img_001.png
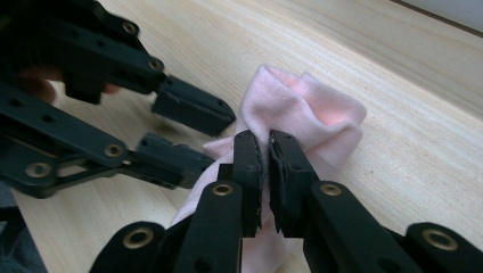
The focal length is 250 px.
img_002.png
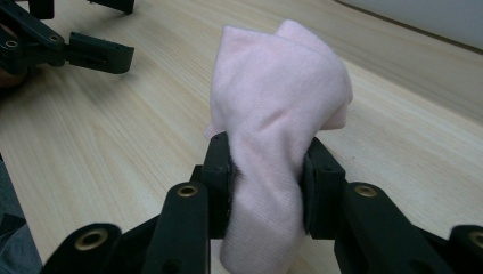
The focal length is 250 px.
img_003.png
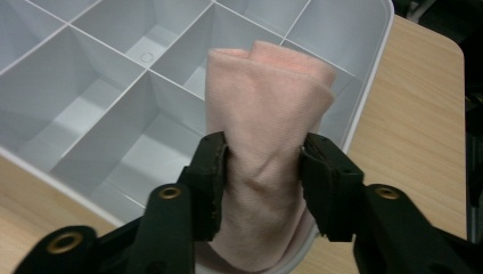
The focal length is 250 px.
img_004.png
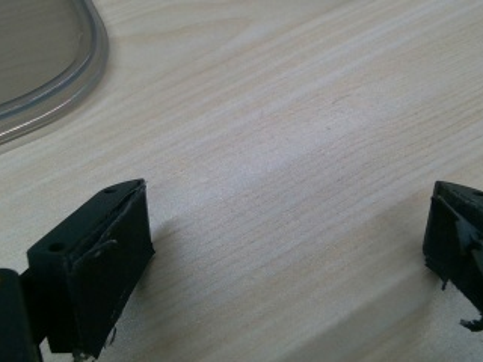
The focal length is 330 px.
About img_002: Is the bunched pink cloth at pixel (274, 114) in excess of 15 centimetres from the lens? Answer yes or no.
no
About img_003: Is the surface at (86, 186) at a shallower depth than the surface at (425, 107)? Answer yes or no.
yes
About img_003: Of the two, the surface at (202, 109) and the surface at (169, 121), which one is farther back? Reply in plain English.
The surface at (169, 121) sits farther back.
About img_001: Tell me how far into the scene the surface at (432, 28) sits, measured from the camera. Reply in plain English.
Roughly 14.0 centimetres from the viewpoint.
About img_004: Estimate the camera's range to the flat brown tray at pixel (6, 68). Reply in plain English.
It's 14.3 centimetres away.
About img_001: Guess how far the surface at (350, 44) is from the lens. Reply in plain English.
14.8 centimetres.
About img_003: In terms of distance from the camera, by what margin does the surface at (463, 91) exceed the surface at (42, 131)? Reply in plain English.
My estimate is 10.1 centimetres.
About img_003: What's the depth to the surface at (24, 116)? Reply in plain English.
It's 16.5 centimetres away.
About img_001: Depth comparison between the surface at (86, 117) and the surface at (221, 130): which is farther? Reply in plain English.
The surface at (86, 117) is the farther one.
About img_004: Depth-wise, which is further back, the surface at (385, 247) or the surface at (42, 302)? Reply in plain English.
It would be the surface at (385, 247).
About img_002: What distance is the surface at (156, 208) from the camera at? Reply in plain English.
The depth is 14.3 centimetres.
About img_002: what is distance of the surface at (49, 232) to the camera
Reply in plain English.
Estimated at 15.1 centimetres.
